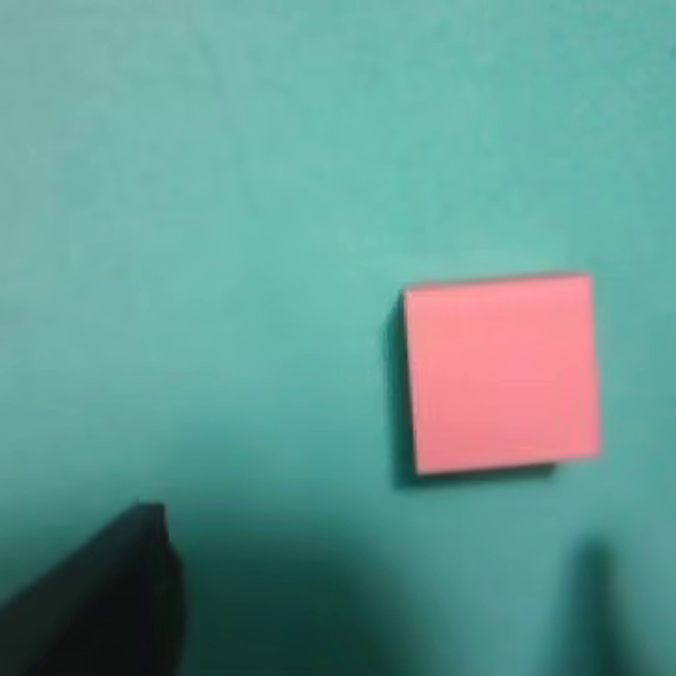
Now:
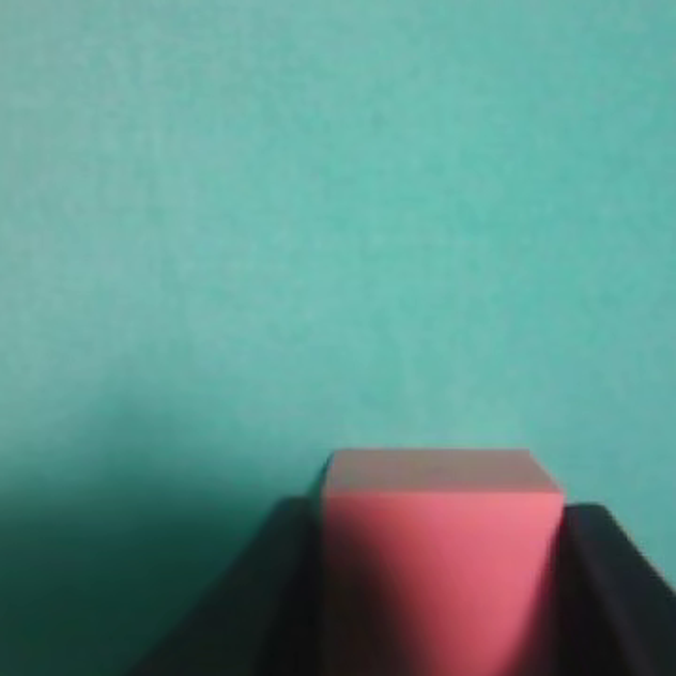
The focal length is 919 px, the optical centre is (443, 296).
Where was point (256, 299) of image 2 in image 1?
[307, 151]
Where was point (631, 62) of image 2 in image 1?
out of view
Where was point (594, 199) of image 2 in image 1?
[579, 56]
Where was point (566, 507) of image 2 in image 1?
on the gripper
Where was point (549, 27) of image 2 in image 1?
out of view
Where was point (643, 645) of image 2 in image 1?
on the gripper
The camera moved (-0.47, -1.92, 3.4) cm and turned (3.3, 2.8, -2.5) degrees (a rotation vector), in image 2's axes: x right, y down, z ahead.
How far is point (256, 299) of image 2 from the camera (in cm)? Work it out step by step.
Same point in image 1: (307, 151)
Lens distortion: small
Without the rotation = (307, 151) rotated by (-3.3, -2.8, 2.5) degrees = (267, 197)
Shift in y = 197 - 299 = -102 px
Pixels from centre = 197 - 296 = -99 px
Depth = (focal length * move down - pixels from centre * move ahead) / shift = (919 * (-1.92) - (-99) * 3.4) / (-102) = (-1764.48 - (-336.6)) / (-102) = -1427.88 / (-102) = 14.0 cm
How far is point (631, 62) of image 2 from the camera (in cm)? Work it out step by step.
Same point in image 1: out of view, so can't triangulate
Estimated depth ~ 14.5 cm
